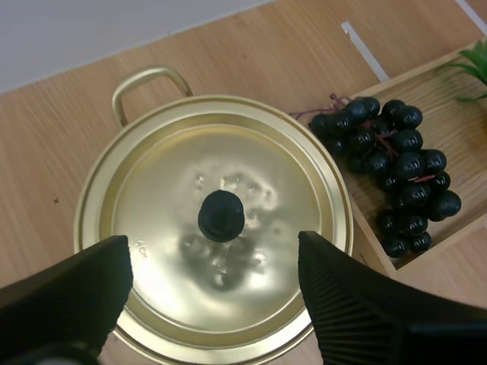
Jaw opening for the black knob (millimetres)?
25

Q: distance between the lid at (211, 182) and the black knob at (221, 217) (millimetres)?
39

